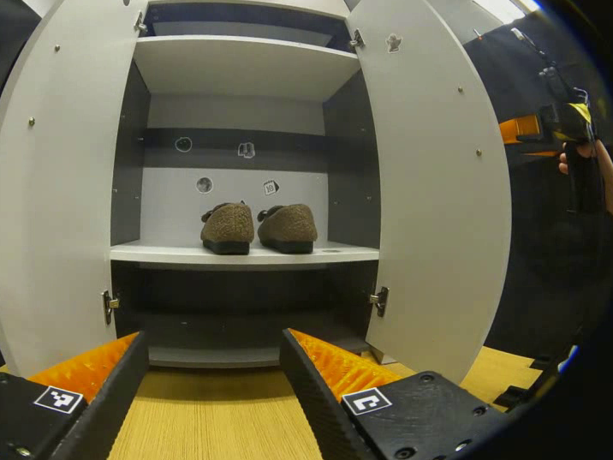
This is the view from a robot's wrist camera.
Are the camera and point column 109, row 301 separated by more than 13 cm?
yes

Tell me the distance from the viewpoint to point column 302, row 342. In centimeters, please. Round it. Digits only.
14

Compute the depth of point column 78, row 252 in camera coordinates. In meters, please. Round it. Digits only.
0.23

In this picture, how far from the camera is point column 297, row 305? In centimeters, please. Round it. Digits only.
73

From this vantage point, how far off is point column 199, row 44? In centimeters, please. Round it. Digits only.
40

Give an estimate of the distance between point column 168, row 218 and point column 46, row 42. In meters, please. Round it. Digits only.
0.60

